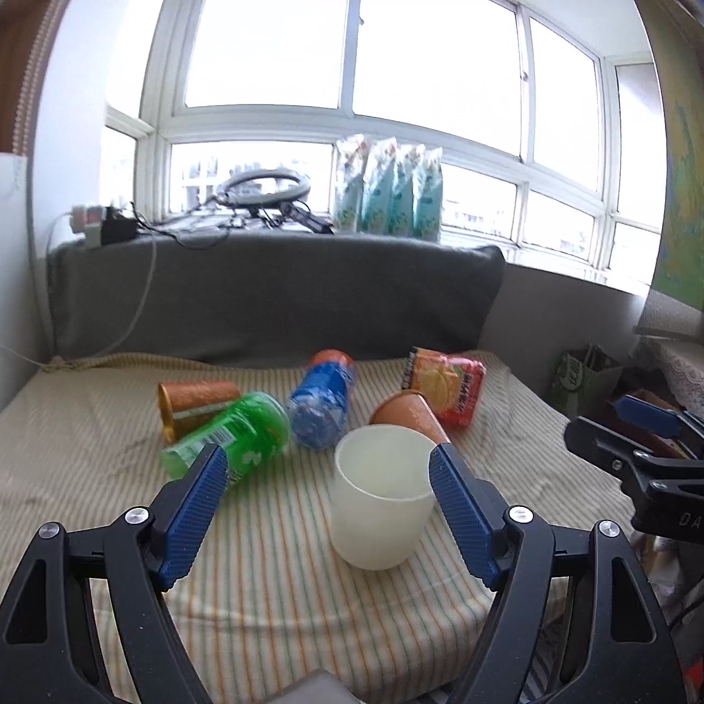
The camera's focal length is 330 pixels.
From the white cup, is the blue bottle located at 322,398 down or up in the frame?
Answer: up
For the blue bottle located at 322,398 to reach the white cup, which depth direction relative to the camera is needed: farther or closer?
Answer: closer
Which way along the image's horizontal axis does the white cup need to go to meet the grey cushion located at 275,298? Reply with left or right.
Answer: left
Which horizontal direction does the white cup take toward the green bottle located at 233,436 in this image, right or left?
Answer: left
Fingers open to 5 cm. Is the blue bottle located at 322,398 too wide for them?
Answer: yes
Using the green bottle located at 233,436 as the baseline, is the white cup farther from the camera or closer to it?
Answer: closer
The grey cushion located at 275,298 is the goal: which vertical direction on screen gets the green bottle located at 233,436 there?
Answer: up
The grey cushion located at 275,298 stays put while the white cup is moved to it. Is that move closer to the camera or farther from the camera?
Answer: farther
